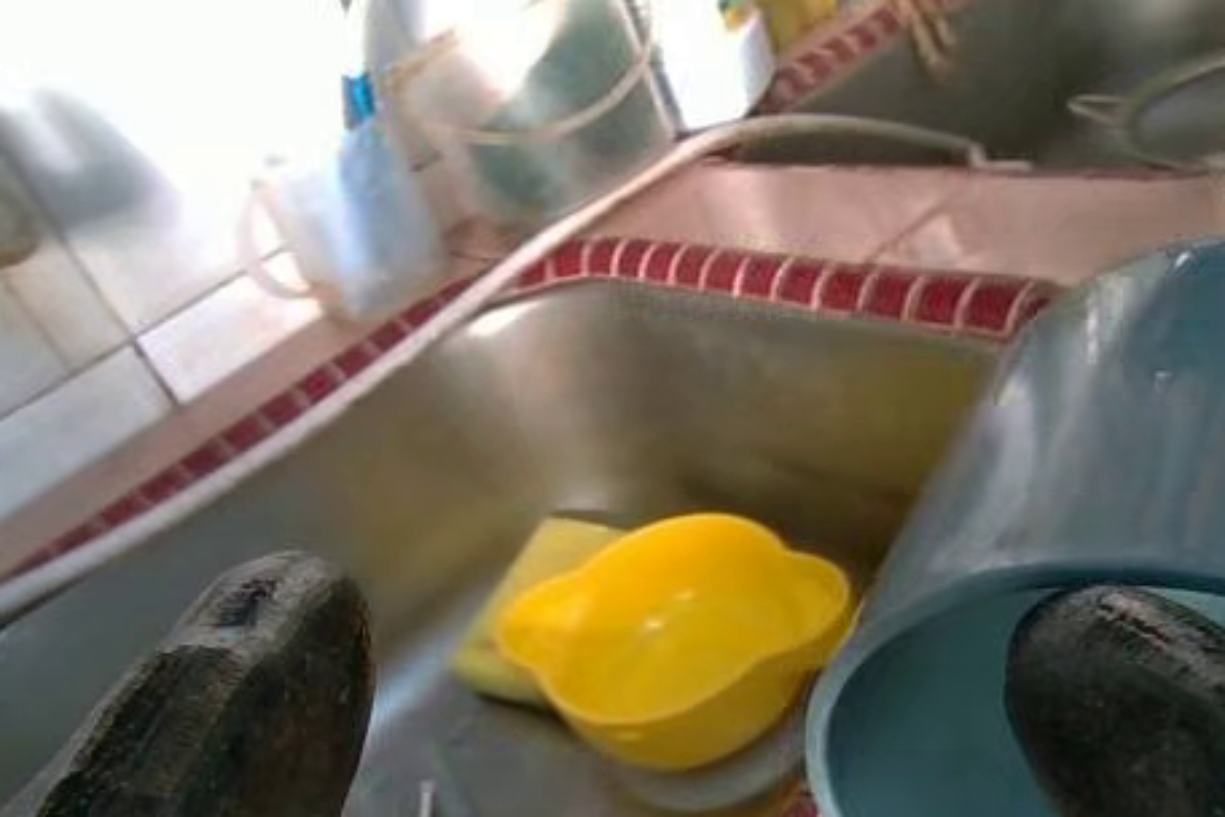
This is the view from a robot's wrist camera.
I want to know how far the yellow bowl is from the camera. (Unit: mm)
445
Give your best guess for how wide the yellow bowl is. (Unit: mm)
106
